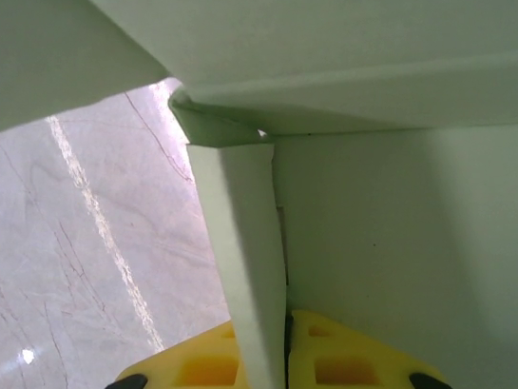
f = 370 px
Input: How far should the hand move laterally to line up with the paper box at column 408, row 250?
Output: That's 1.1 inches right.
